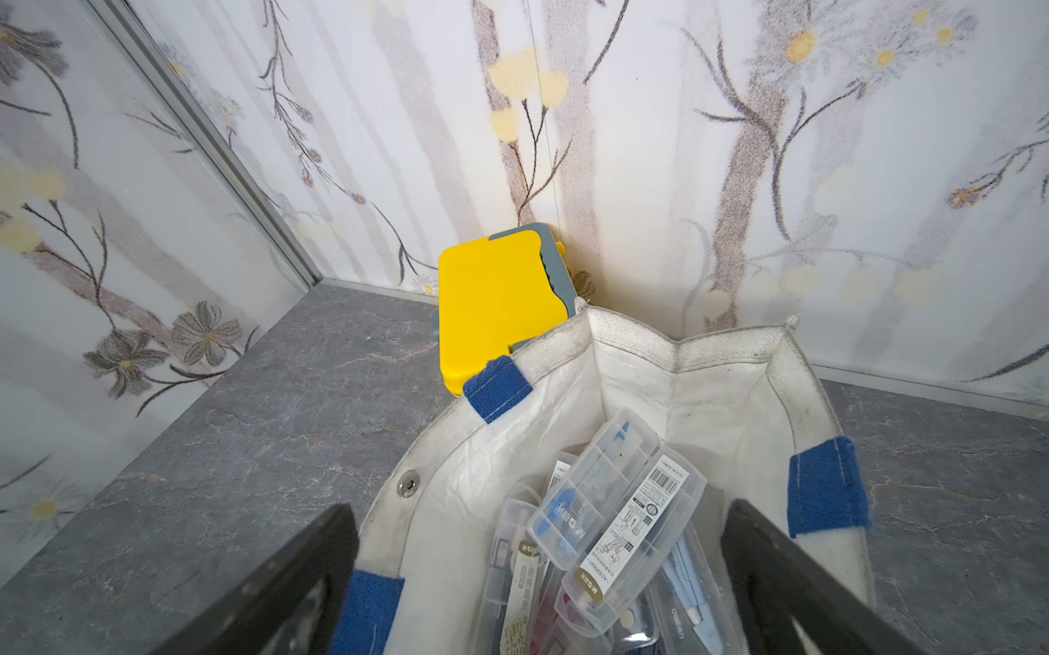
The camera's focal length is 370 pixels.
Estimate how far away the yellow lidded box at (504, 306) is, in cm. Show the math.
Real span ≈ 15.5 cm
Endpoints: (439, 326), (573, 286)
Apparent span = √((573 − 439)² + (326 − 286)²) = 140 px
Depth = focal length × real span ÷ apparent span = 370 × 15.5 ÷ 140 = 41.0 cm
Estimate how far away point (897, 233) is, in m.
0.365
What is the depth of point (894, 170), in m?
0.334
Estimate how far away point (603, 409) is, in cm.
33.6
